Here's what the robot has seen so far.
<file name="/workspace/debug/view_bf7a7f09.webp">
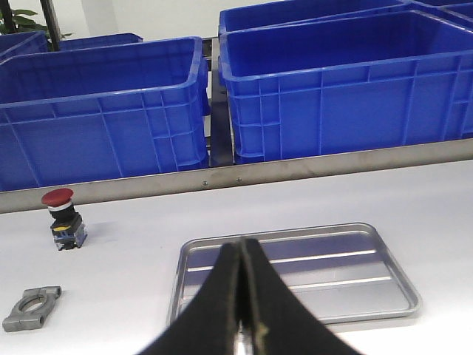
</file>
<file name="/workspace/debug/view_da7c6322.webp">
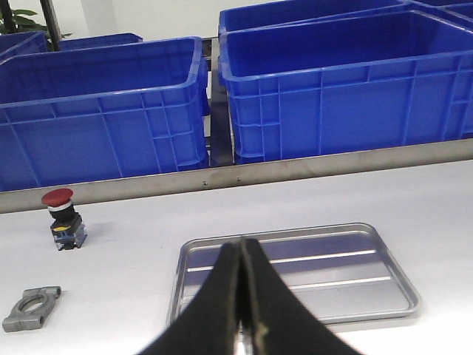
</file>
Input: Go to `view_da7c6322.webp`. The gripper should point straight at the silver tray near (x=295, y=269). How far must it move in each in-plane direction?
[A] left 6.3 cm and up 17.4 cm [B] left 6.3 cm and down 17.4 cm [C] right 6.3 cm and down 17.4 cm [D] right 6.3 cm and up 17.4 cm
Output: C
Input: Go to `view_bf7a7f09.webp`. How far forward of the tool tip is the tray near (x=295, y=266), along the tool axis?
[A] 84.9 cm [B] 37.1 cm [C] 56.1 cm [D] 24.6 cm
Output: D
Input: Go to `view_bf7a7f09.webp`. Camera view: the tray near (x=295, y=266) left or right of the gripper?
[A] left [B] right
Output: B
